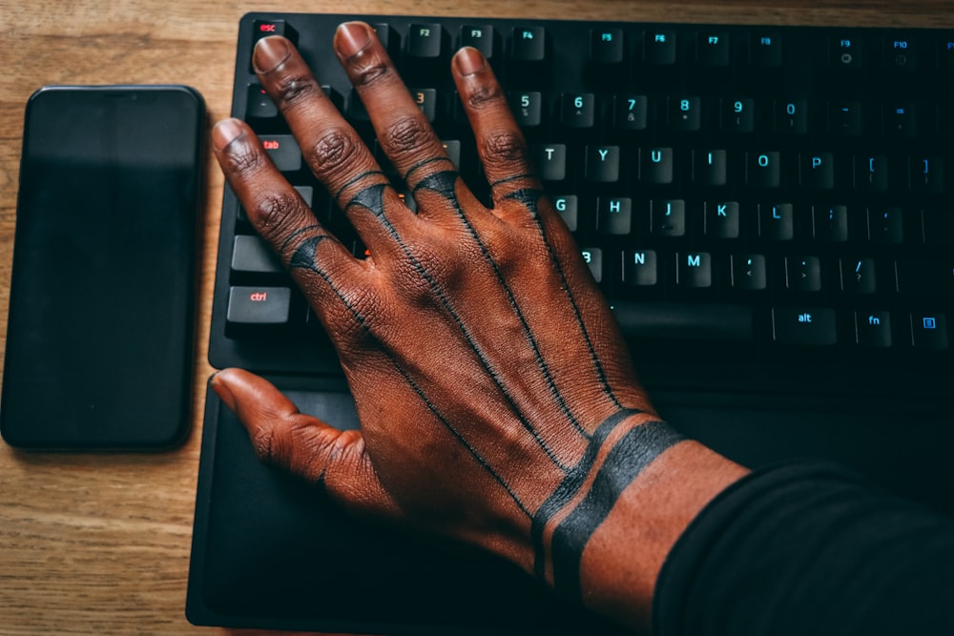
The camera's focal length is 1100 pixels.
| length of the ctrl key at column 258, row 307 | 0.02 m. |
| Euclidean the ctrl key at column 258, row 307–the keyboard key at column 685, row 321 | 0.15 m. |
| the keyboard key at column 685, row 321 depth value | 0.39 m. |
